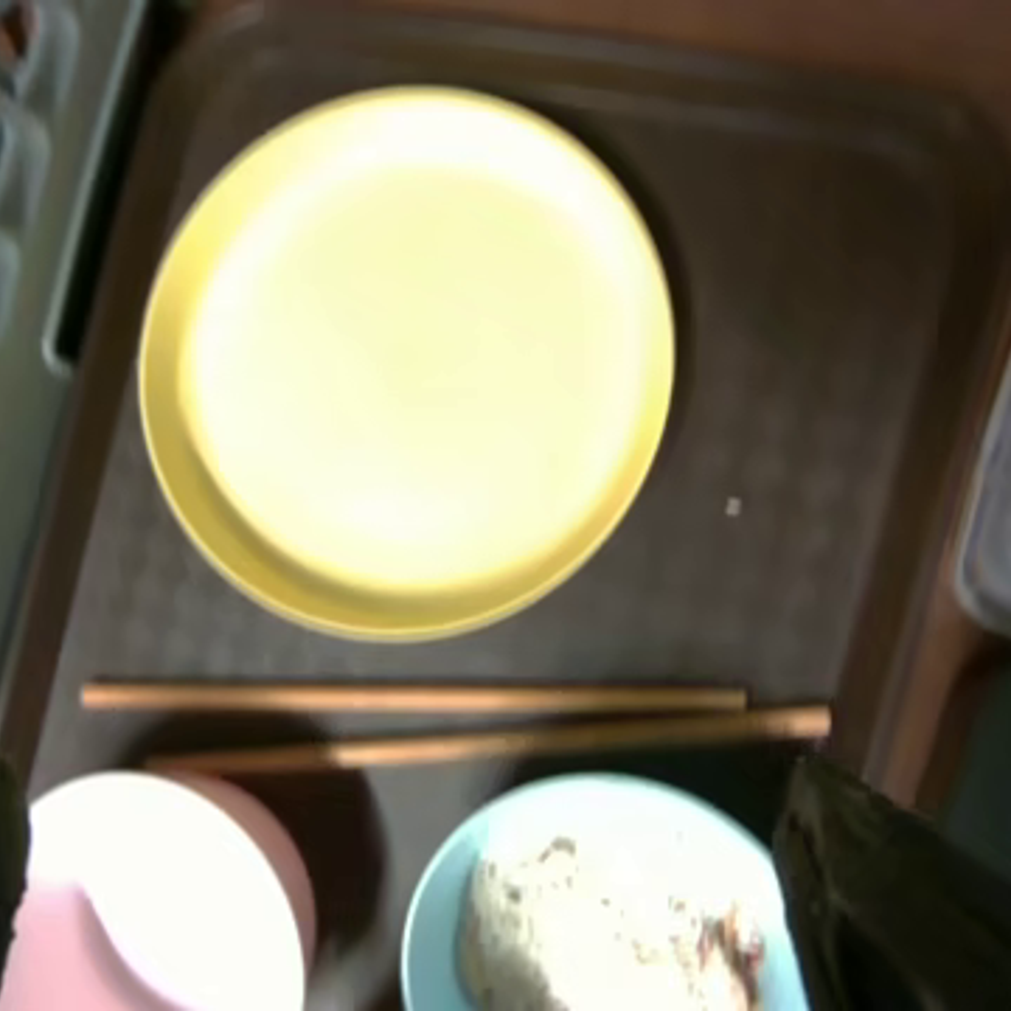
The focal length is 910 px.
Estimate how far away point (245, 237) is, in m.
0.333
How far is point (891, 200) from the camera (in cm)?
28.8
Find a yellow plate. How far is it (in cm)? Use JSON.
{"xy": [408, 377], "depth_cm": 32.4}
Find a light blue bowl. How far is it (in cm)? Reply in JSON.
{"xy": [588, 804], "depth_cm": 30.1}
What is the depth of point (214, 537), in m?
0.329
